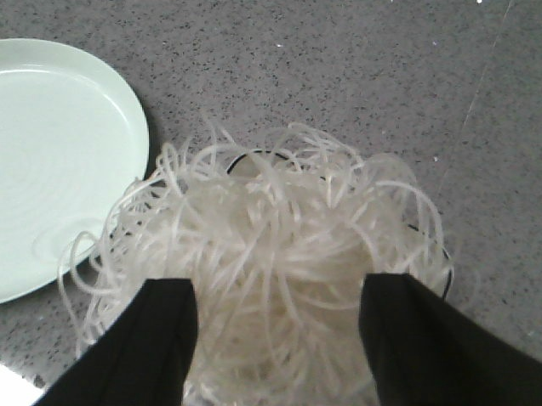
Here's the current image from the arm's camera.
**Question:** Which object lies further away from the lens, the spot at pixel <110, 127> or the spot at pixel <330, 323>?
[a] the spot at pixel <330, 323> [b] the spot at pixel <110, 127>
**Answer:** b

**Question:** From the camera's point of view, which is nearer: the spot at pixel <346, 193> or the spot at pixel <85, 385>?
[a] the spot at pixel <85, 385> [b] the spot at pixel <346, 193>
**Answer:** a

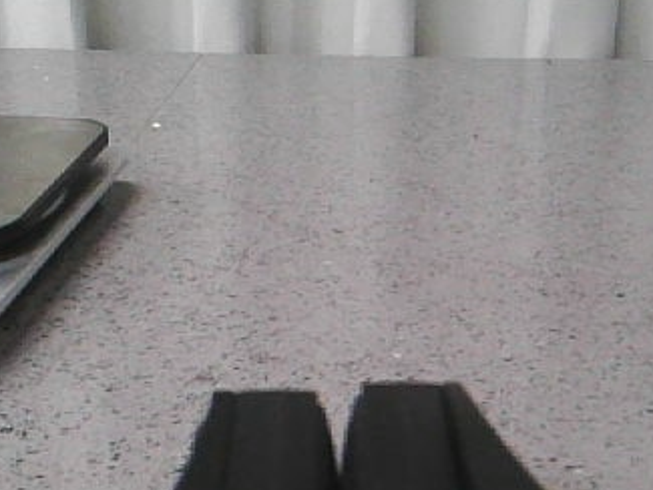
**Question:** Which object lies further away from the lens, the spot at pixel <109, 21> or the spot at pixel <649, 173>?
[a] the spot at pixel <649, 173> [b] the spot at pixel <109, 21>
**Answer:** b

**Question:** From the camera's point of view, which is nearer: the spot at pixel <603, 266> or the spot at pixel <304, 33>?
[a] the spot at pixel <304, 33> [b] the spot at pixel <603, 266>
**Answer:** b

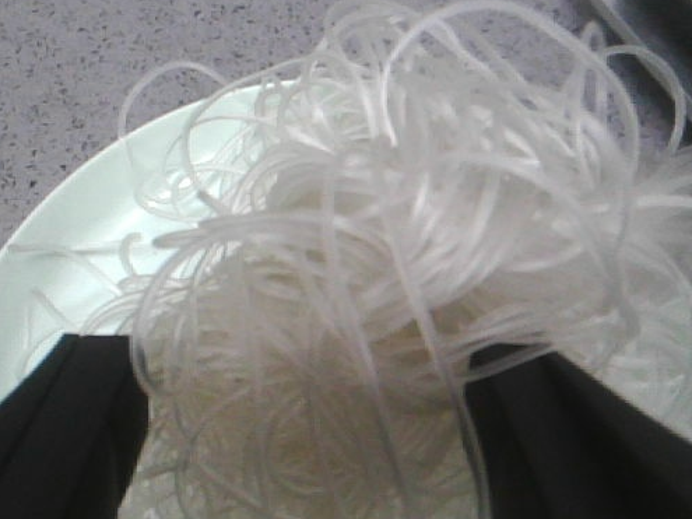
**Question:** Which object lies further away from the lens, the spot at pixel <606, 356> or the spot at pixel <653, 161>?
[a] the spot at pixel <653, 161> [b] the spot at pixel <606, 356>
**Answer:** a

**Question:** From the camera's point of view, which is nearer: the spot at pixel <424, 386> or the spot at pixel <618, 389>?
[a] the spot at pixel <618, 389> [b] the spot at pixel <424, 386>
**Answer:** b

